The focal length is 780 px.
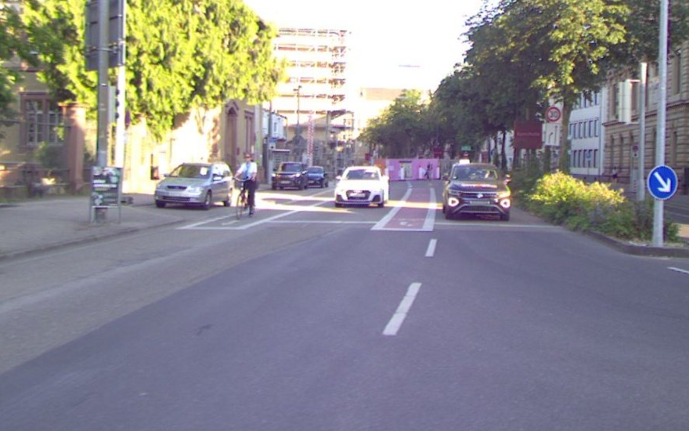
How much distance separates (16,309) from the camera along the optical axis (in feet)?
27.0

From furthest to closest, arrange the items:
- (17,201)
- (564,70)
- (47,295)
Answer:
(564,70)
(17,201)
(47,295)

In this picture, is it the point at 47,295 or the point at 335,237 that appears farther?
the point at 335,237

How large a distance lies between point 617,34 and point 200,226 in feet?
44.4

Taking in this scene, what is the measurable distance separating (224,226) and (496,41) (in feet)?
40.5

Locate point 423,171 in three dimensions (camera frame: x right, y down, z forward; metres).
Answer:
(7.87, -4.26, 76.54)

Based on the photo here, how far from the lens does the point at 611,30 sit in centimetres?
2303

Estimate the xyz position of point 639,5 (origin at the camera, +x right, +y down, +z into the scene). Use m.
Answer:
(10.33, -7.06, 26.58)

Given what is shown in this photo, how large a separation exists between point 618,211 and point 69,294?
1233 cm

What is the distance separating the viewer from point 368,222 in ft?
63.7

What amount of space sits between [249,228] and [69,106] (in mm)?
12480

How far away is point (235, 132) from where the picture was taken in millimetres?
47270

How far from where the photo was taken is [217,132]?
143ft

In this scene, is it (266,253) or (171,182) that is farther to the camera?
(171,182)

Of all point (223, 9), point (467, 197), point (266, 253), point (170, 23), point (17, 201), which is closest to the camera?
point (266, 253)

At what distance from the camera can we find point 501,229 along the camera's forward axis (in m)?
17.4

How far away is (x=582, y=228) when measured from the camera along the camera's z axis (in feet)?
58.4

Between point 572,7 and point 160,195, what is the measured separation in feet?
44.8

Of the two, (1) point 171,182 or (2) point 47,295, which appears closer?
(2) point 47,295

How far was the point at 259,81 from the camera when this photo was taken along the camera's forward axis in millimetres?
36033

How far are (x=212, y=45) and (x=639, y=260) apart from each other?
970 inches

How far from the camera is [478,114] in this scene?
59130mm

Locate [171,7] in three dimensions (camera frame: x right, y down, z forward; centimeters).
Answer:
(-683, -790, 3044)
